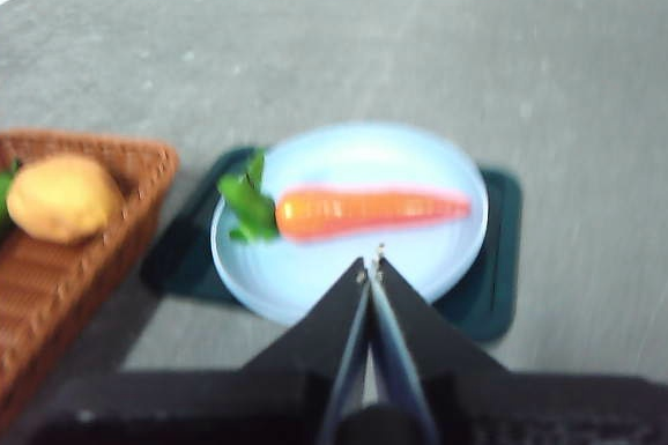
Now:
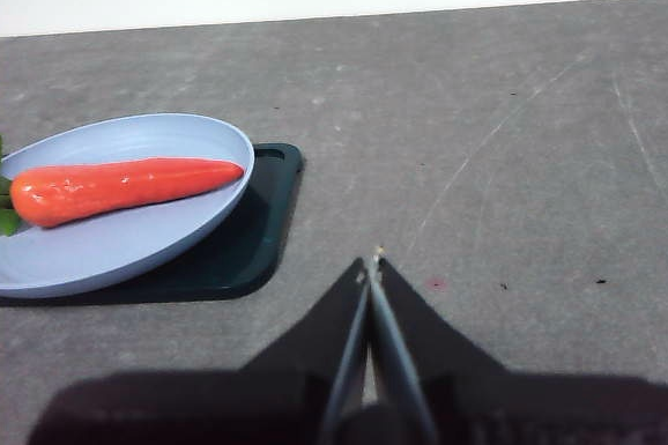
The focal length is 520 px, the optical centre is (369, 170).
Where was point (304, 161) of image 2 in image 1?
[522, 193]
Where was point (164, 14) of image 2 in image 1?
out of view
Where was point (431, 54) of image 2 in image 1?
[650, 57]
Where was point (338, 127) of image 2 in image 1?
[552, 151]
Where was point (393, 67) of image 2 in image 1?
[606, 71]
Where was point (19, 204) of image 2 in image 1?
[281, 220]
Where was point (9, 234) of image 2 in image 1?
[268, 244]
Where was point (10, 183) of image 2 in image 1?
[276, 200]
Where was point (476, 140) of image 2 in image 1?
out of view
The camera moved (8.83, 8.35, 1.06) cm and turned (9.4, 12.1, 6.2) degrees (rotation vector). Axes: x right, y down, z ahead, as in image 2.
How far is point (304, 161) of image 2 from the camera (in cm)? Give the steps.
Same point in image 1: (522, 193)
Lens distortion: small
With the camera's turn undone = (522, 193) rotated by (-9.4, -12.1, -6.2) degrees = (416, 267)
Disparity in x = 416 - 304 = 112 px
Pixels from centre = 416 - 369 = 47 px
Depth = (focal length * move right - pixels from centre * move ahead) / disparity = (520 * 8.83 - 47 * 1.06) / 112 = (4591.6 - 49.82) / 112 = 4541.78 / 112 = 40.6 cm
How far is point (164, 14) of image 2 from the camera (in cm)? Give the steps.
Same point in image 1: out of view, so can't triangulate
Depth ~ 73.1 cm
